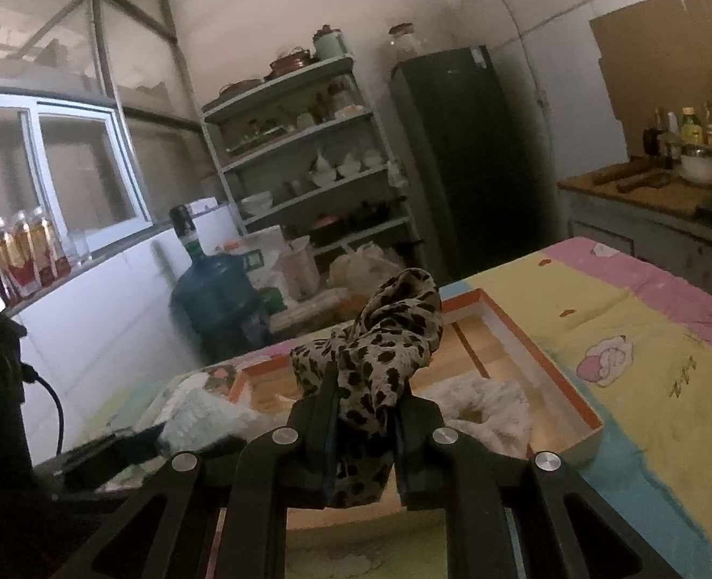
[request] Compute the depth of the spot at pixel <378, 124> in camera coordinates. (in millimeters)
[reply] About 1730 mm.
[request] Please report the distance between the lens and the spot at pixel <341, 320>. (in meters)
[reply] Approximately 1.045 m.
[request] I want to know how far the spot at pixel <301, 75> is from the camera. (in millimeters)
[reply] Around 1668 mm.
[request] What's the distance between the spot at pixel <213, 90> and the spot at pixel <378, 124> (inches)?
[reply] Looks like 48.8 in.
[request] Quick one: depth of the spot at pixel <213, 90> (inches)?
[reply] It's about 74.3 in away.
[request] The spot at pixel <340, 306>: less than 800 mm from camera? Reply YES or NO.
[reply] NO
